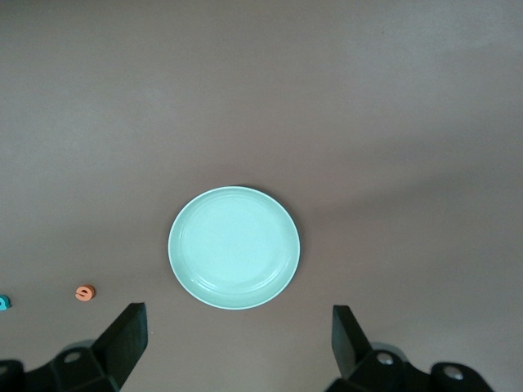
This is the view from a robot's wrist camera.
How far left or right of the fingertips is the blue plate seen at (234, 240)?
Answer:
3.1 cm to the left
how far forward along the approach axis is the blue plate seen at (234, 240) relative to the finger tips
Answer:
about 32.8 cm
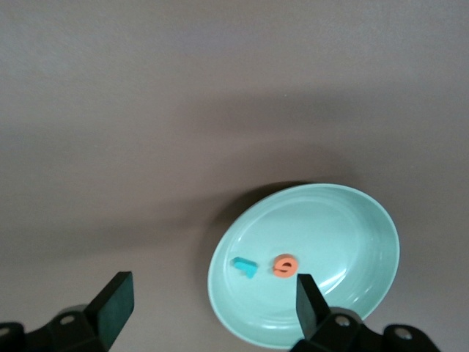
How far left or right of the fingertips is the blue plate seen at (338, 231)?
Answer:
11.8 cm to the right
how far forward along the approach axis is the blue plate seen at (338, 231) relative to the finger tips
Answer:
about 13.0 cm
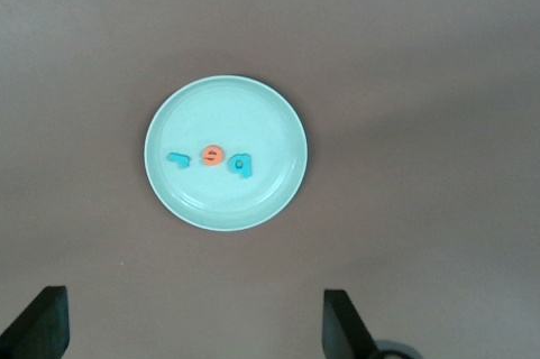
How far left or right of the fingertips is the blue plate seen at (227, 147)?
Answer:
1.3 cm to the right
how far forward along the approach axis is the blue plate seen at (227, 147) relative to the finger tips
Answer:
about 38.8 cm
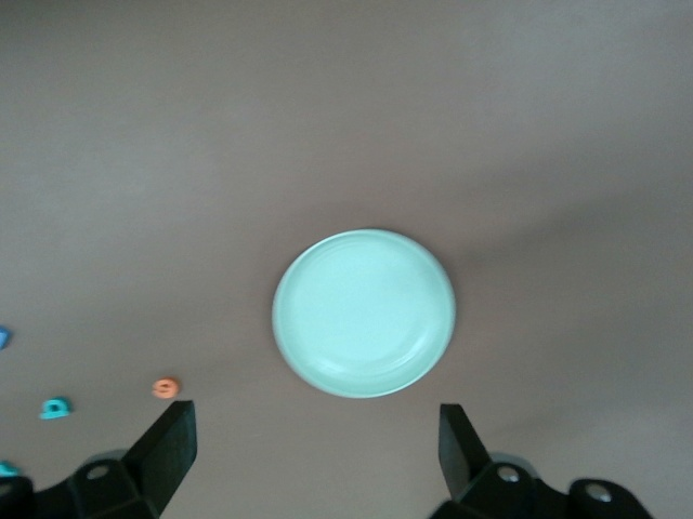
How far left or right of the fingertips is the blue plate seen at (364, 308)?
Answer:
3.1 cm to the right
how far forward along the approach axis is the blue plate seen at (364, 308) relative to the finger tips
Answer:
about 31.9 cm
